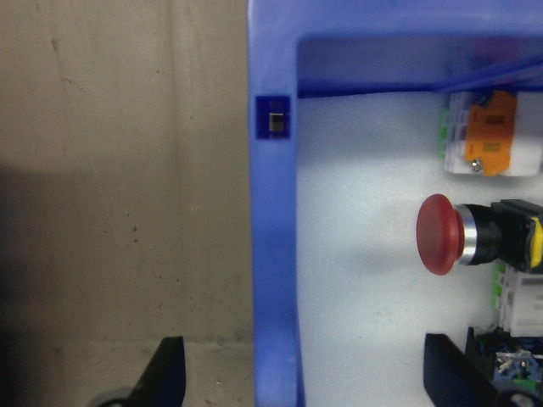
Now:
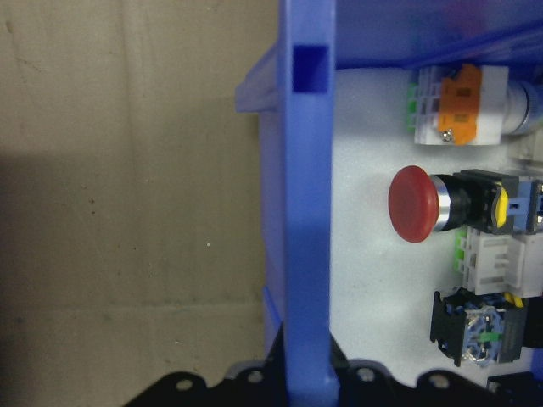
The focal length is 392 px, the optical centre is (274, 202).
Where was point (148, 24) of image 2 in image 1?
[198, 40]
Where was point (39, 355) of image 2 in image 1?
[76, 387]
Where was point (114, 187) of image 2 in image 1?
[157, 215]
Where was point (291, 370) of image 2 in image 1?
moved
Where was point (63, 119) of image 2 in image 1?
[107, 142]
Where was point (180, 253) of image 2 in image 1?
[225, 287]
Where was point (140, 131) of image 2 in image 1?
[187, 156]
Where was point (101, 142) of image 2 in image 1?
[145, 166]
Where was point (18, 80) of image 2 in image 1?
[62, 101]
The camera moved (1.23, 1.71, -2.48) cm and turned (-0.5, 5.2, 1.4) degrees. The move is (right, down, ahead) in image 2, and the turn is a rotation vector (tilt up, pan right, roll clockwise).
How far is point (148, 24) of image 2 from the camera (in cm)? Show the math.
Same point in image 1: (198, 40)
Lens distortion: small
Without the rotation = (198, 40) rotated by (0.5, -5.2, -1.4) degrees = (156, 35)
Shift in y = 35 - 24 = 11 px
Pixels from centre = 35 - 202 = -167 px
Depth = (focal length * move down - pixels from centre * move ahead) / shift = (392 * 1.71 - (-167) * (-2.48)) / 11 = (670.32 - 414.16) / 11 = 256.16 / 11 = 23.3 cm
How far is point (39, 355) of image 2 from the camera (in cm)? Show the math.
Same point in image 1: (76, 387)
Lens distortion: small
Without the rotation = (76, 387) rotated by (0.5, -5.2, -1.4) degrees = (35, 398)
Shift in y = 398 - 355 = 43 px
Pixels from centre = 398 - 202 = 196 px
Depth = (focal length * move down - pixels from centre * move ahead) / shift = (392 * 1.71 - 196 * (-2.48)) / 43 = (670.32 - (-486.08)) / 43 = 1156.4 / 43 = 26.9 cm
